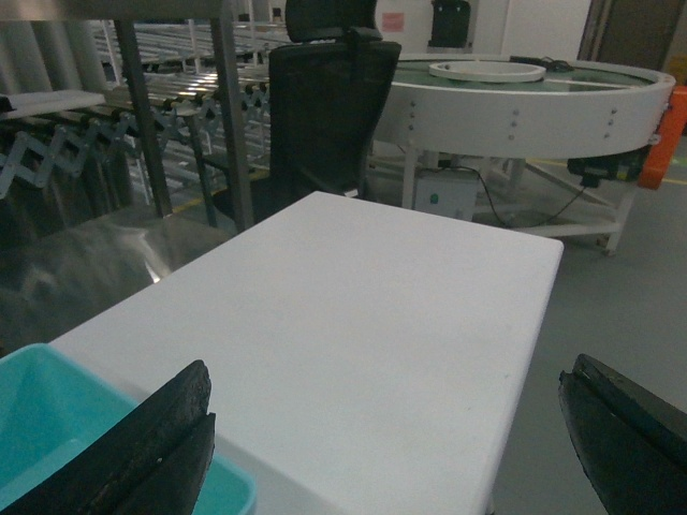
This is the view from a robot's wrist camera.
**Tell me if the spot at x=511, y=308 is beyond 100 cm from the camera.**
No.

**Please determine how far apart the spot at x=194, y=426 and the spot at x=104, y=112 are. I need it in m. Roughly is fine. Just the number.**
1.74

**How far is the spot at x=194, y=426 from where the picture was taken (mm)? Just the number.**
92

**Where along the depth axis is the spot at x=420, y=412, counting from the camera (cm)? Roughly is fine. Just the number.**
41

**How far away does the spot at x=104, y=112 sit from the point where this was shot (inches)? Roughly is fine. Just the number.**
59

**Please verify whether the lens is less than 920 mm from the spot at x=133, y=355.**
Yes.

